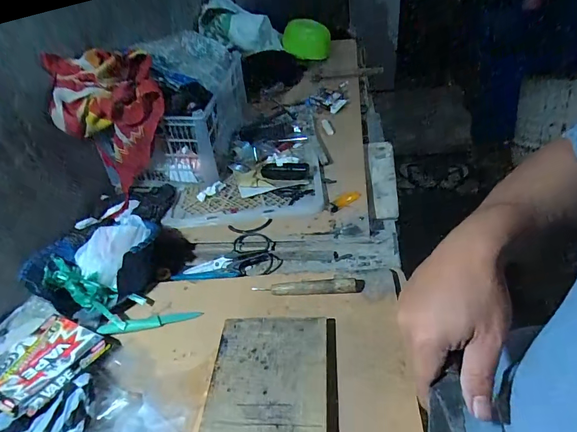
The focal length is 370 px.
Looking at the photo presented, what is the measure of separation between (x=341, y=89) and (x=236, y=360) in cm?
91.9

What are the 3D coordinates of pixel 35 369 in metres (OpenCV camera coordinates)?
(-0.385, 0.234, 0.566)

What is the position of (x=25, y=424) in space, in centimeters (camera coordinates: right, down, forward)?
(-35.6, 28.3, 50.3)

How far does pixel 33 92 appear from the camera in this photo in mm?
744

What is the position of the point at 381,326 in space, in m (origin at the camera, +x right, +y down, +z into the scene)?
(0.143, 0.170, 0.570)

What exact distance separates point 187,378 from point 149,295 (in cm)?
20.3

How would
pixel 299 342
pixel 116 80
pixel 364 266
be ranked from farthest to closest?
pixel 116 80, pixel 364 266, pixel 299 342

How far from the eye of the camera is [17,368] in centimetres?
57.1

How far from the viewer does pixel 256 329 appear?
22.58 inches

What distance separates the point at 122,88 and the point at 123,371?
21.08 inches

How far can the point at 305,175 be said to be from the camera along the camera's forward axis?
853 millimetres

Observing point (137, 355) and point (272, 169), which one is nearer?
point (137, 355)

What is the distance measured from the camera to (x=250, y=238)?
749 mm

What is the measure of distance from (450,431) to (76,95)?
2.608 feet

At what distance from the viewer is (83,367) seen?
561 mm

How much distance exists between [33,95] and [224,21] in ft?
2.718

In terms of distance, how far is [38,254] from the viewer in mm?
717

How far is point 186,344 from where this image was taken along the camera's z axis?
1.966 feet

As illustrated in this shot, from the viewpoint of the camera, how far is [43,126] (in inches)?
30.76

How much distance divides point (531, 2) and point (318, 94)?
0.634 meters

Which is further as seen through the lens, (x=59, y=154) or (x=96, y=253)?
(x=59, y=154)

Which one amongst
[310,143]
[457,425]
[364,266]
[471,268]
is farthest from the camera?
[310,143]
